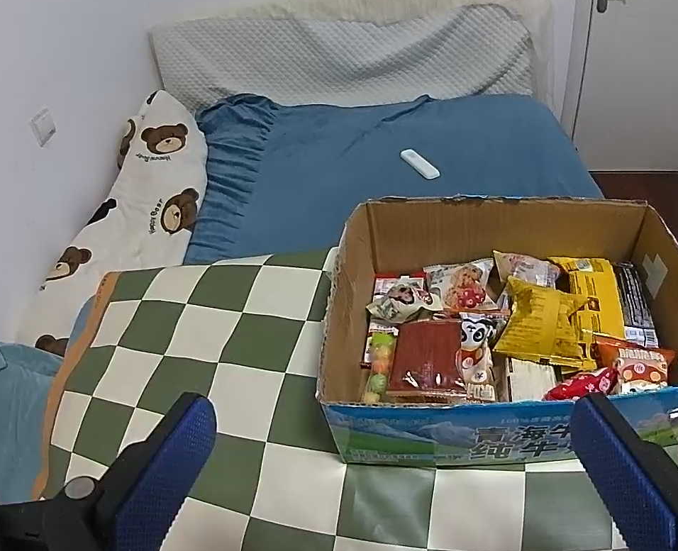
### In terms of distance to the camera, which is greater: pixel (133, 7) or pixel (241, 413)? Answer in a sentence.
Pixel (133, 7) is further.

### Between pixel (113, 241) and pixel (180, 525), which is nearer the lens? Answer in a sentence.
Pixel (180, 525) is the nearer one.

### Can you measure pixel (133, 7) to pixel (396, 152) (mm)? Answer in a sentence.
I get 1188 millimeters.

### I need the actual distance from pixel (503, 375) to pixel (241, 413), not the on-screen one. Use mm. Tell me briefly.
Roughly 258 millimeters in a straight line.

### Say the depth of pixel (396, 152). Use mm. Answer in a sentence.
I'd estimate 1342 millimeters.

### is pixel (503, 375) nearer to camera compared to pixel (128, 64)
Return a boolean.
True

